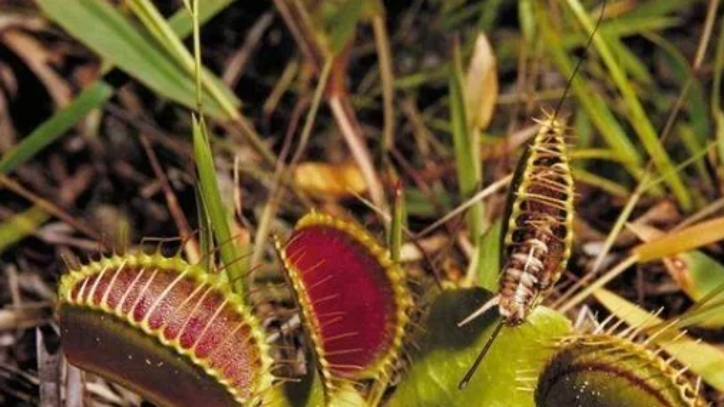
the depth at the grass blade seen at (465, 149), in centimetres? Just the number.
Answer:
25.4
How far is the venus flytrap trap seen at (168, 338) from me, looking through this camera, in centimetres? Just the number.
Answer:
17.6
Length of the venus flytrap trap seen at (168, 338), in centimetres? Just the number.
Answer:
2.3
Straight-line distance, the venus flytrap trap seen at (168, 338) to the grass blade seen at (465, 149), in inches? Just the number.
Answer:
3.4
